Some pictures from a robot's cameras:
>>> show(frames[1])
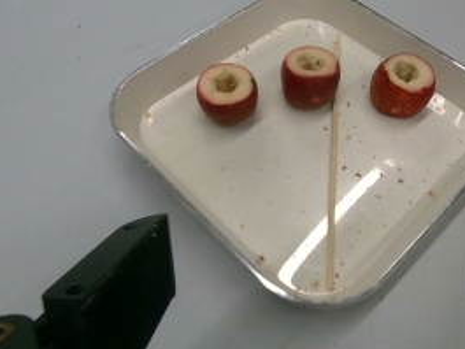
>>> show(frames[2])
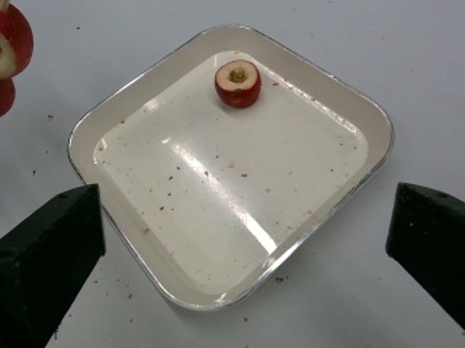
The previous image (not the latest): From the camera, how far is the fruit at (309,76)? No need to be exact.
Its depth is about 178 mm.
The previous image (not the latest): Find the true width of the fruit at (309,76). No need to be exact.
Just about 28 mm.
